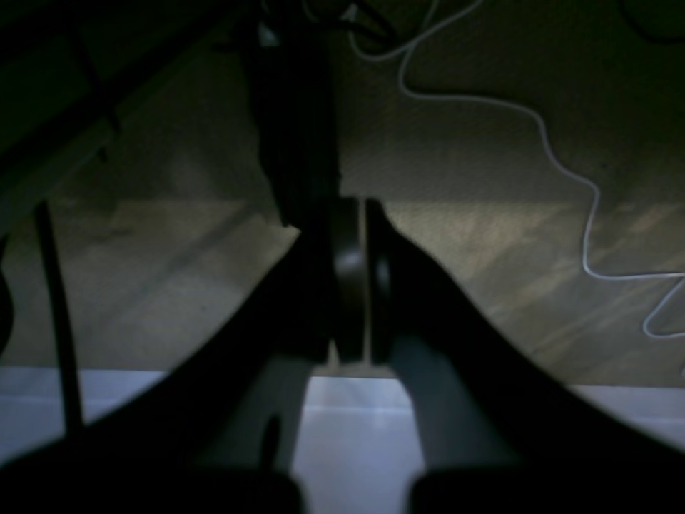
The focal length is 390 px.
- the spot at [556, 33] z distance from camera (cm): 51.4
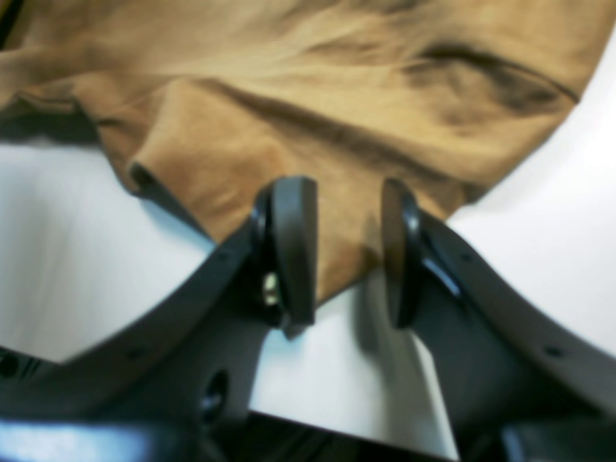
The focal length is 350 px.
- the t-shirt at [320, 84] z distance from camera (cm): 12.1
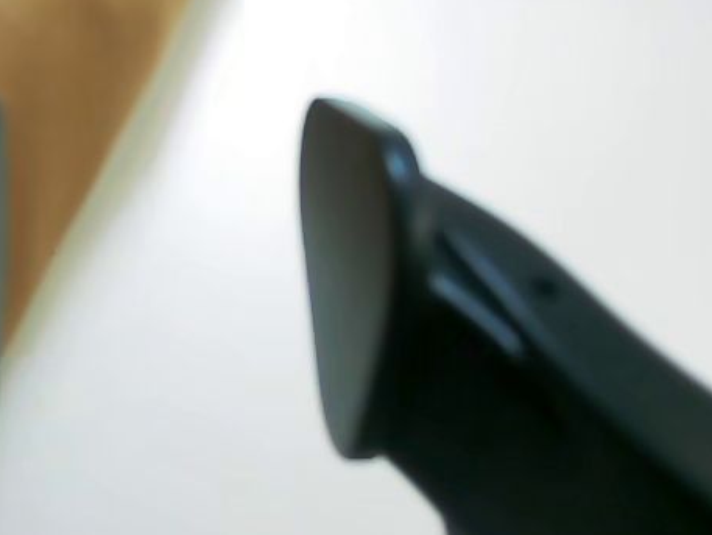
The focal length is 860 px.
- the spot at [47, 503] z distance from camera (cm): 17.8
